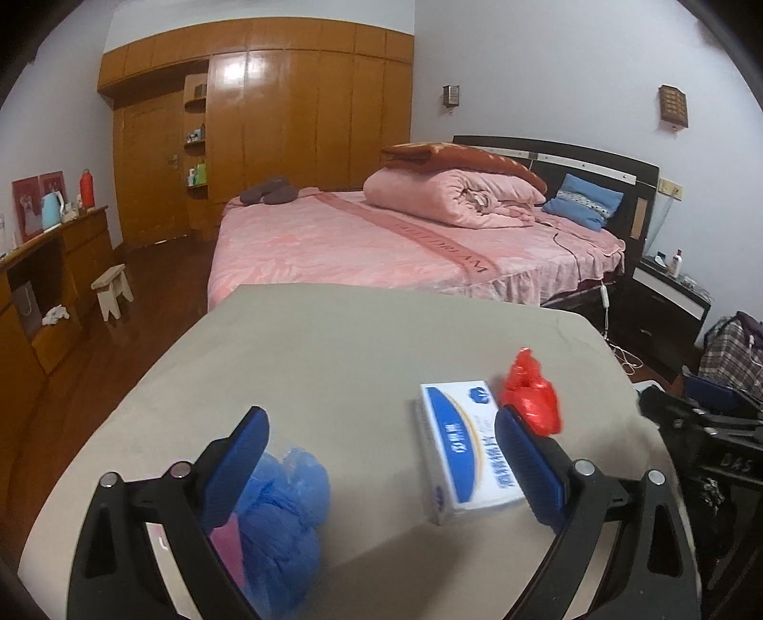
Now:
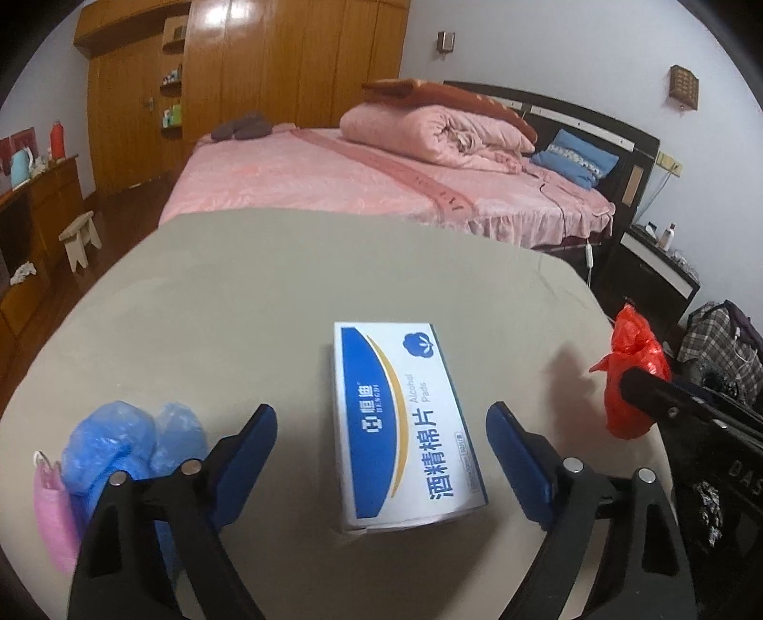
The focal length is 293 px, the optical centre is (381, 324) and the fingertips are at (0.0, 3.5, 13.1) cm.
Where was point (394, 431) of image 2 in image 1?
[473, 451]
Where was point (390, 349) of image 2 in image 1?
[461, 399]
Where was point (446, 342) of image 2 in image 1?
[492, 392]
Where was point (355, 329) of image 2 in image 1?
[435, 388]
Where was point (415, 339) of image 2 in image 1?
[476, 392]
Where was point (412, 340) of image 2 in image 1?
[474, 392]
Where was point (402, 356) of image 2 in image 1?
[469, 403]
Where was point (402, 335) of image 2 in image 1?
[467, 390]
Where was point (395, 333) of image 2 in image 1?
[462, 389]
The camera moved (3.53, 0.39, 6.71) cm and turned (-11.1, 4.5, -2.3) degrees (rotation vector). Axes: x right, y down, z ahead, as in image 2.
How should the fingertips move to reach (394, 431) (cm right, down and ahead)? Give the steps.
In image 1: (473, 451)
Lens distortion: too large to triangulate
Estimated depth ≈ 11.1 cm
Right of the camera ≈ 0.5 cm
Down from the camera ≈ 4.3 cm
Offset = (right, down, depth) − fingertips = (0.5, 4.3, 11.1) − (0.0, 3.5, 13.1) = (0.5, 0.8, -2.0) cm
Between the fingers? yes
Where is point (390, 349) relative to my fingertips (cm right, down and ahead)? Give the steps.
In image 1: (461, 399)
Lens distortion: too large to triangulate
Estimated depth ≈ 14.4 cm
Right of the camera = (x − centre x) × depth / focal length = (390 − 381) × 14.4 / 293 = 0.4 cm
Down from the camera = (y − centre y) × depth / focal length = (349 − 324) × 14.4 / 293 = 1.2 cm
Offset = (right, down, depth) − fingertips = (0.4, 1.2, 14.4) − (0.0, 3.5, 13.1) = (0.4, -2.3, 1.3) cm
Between the fingers? no
